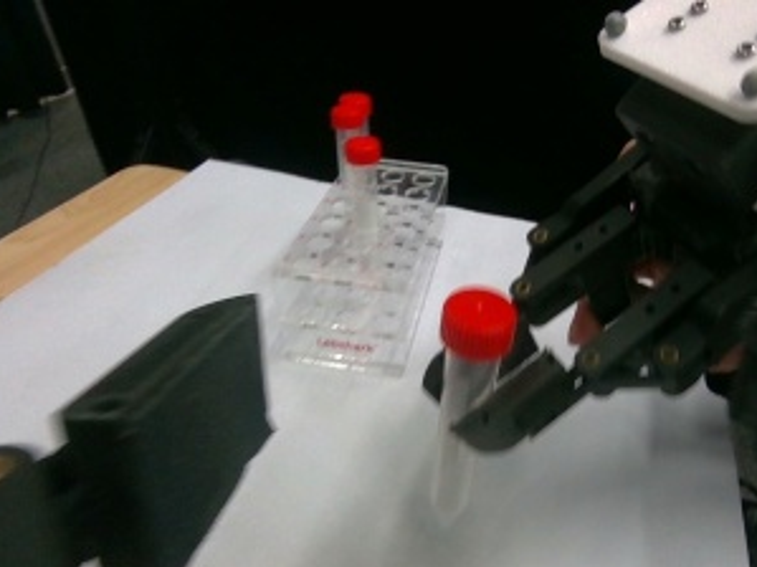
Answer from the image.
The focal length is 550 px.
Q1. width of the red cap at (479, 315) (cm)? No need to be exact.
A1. ~2 centimetres

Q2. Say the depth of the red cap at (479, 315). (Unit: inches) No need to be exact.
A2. ~6 inches

